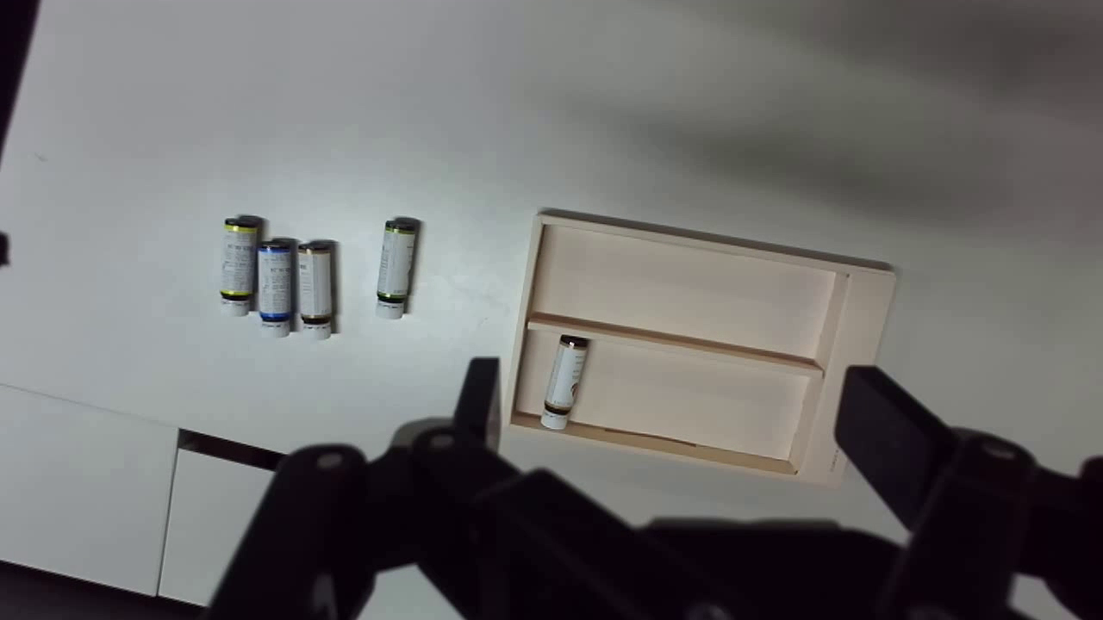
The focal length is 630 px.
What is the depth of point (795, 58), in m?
0.484
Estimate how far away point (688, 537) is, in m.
0.094
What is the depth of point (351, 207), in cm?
51.6
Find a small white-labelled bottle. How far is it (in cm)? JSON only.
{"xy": [561, 394], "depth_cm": 52.1}
